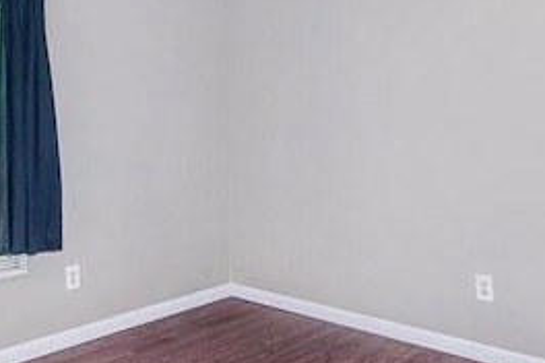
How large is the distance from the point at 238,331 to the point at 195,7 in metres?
2.05

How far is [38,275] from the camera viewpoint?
2974 mm

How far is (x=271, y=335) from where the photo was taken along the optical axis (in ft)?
11.1

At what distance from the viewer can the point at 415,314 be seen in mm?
3269

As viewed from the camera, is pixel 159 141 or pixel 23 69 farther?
pixel 159 141

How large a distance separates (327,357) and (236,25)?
7.24ft

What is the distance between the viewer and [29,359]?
2.94m

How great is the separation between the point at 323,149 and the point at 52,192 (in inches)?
63.0

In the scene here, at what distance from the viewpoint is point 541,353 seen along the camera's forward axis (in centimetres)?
289

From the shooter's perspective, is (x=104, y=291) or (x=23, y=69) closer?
(x=23, y=69)

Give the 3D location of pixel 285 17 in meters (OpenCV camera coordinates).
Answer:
(0.07, -1.06, 3.68)

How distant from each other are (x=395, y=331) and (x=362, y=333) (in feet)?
0.63

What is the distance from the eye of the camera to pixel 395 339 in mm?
3335

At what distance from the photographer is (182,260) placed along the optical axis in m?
3.77

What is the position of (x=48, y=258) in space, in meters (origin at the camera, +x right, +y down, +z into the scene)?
(-1.18, 0.40, 3.02)

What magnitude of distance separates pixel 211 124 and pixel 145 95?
60 cm

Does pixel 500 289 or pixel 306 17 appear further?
pixel 306 17

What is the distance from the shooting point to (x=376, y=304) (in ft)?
11.2

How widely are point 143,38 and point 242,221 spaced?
1416mm

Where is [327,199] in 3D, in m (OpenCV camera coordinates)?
(0.32, 0.10, 3.60)

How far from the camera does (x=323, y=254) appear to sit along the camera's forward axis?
3642 mm
